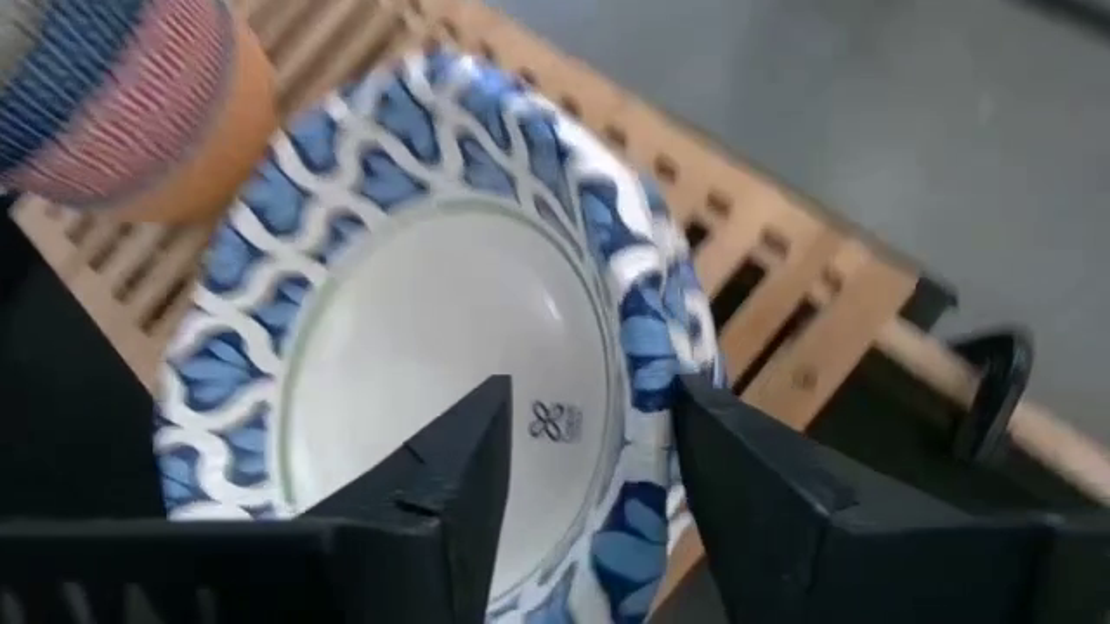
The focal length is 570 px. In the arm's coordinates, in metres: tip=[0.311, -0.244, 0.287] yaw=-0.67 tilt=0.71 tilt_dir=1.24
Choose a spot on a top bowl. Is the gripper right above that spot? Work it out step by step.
Top bowl: at (651, 330)
Spot straight below the gripper: (615, 411)
Error right in the picture: about 0.009 m
Error up in the picture: about 0.016 m
Picture right, in the arm's axes = (cos(yaw), sin(yaw)) = (cos(-0.67), sin(-0.67)) = (0.784, -0.621)
Picture up, in the arm's axes = (-sin(yaw), cos(yaw)) = (0.621, 0.784)
Move = error right * picture right + error up * picture up = 0.009 * (0.784, -0.621) + 0.016 * (0.621, 0.784) = (0.017, 0.007) m
New position = tip + move = (0.311, -0.244) + (0.017, 0.007) = (0.328, -0.237) m
Length of the move = sqrt(0.017^2 + 0.007^2) = 0.018 m
Lined up (within 0.02 m)? 0.018 < 0.02, so yes
